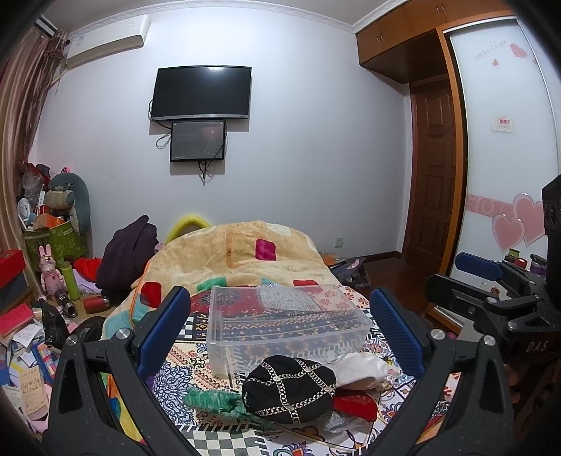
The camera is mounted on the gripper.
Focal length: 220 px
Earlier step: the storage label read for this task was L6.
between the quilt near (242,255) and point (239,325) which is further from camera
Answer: quilt near (242,255)
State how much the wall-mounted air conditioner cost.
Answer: Can't tell from the photo.
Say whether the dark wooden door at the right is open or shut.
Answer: The dark wooden door looks shut.
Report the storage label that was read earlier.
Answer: L6
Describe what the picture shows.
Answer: A robot gripper with blue-padded fingers reaches toward a cluttered bed holding a clear plastic box and some bundled fabrics, in a room with screens mounted on a pale wall.
